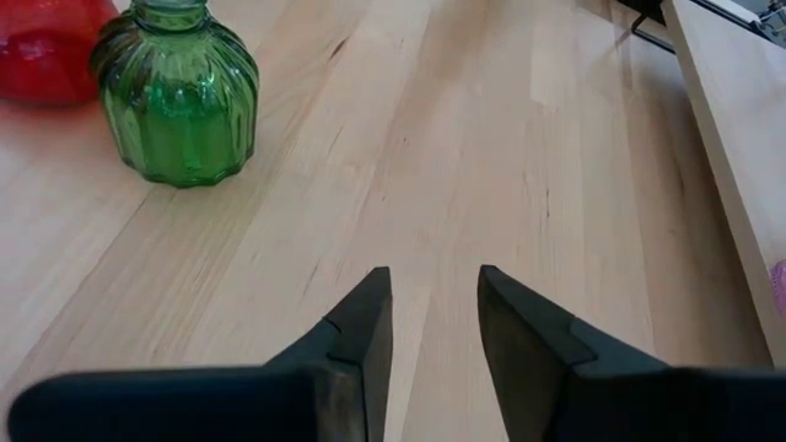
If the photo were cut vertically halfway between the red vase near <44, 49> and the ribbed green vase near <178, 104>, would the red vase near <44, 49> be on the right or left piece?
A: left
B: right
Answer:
A
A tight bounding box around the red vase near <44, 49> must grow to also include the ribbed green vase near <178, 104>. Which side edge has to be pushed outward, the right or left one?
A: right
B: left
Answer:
A
